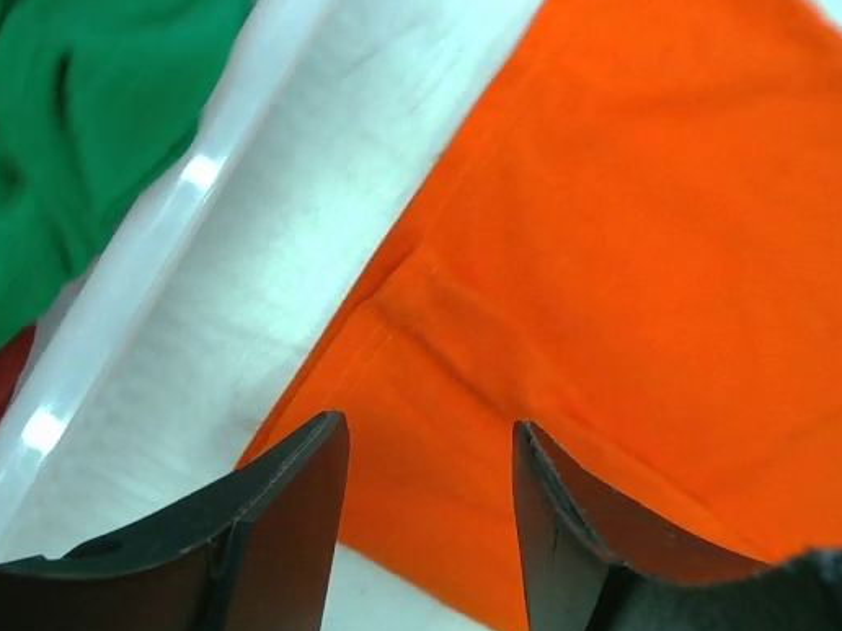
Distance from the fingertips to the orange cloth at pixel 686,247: 19.0 centimetres.
